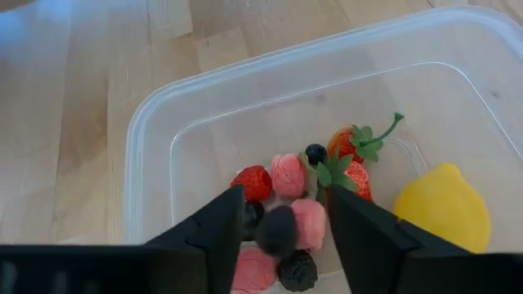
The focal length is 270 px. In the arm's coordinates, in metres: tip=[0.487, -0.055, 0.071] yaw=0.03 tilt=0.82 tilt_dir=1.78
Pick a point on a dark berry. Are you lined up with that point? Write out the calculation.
Dark berry: pixel (276, 230)
Where the gripper would land, going straight down: (297, 217)
Gap right in the picture: about -0.011 m
Gap up in the picture: about -0.008 m
Picture right, in the arm's axes = (cos(yaw), sin(yaw)) = (cos(0.03), sin(0.03)) = (1.000, 0.030)
Picture up, in the arm's axes = (-sin(yaw), cos(yaw)) = (-0.030, 1.000)
Move = gap right * picture right + gap up * picture up = -0.011 * (1.000, 0.030) + (-0.008) * (-0.030, 1.000) = (-0.011, -0.008) m
Goal = tip + move = (0.487, -0.055) + (-0.011, -0.008) = (0.476, -0.063) m
Length of the move = sqrt((-0.011)^2 + (-0.008)^2) = 0.014 m
Lined up (within 0.02 m)? 0.014 < 0.02, so yes
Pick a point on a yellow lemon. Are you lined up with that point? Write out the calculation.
Yellow lemon: pixel (445, 203)
Where the gripper would land, going straight down: (297, 217)
Gap right in the picture: about 0.076 m
Gap up in the picture: about 0.003 m
Picture right, in the arm's axes = (cos(yaw), sin(yaw)) = (cos(0.03), sin(0.03)) = (1.000, 0.030)
Picture up, in the arm's axes = (-sin(yaw), cos(yaw)) = (-0.030, 1.000)
Move = gap right * picture right + gap up * picture up = 0.076 * (1.000, 0.030) + 0.003 * (-0.030, 1.000) = (0.076, 0.005) m
Goal = tip + move = (0.487, -0.055) + (0.076, 0.005) = (0.563, -0.050) m
Length of the move = sqrt(0.076^2 + 0.005^2) = 0.076 m
Lined up (within 0.02 m)? 0.076 >= 0.02, so no
